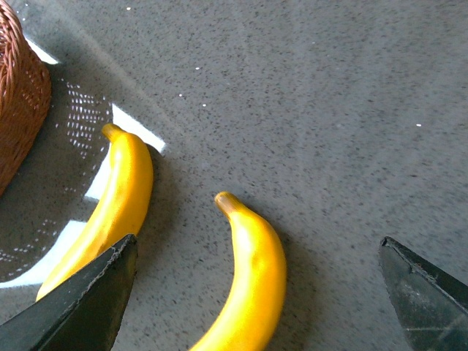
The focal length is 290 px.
Question: In a list sorted by decreasing x-coordinate, would an object exactly at the image centre come before or after the wicker basket at column 25, row 80?
(A) after
(B) before
Answer: (B)

Question: Which direction, left or right, do you sweep the banana at column 119, row 215 to get it closer to the gripper, as the camera sees it?
(A) left
(B) right
Answer: (B)

Question: Is the banana at column 119, row 215 inside a full-height crop that spans from the image's left edge to the gripper?
(A) yes
(B) no
Answer: (A)

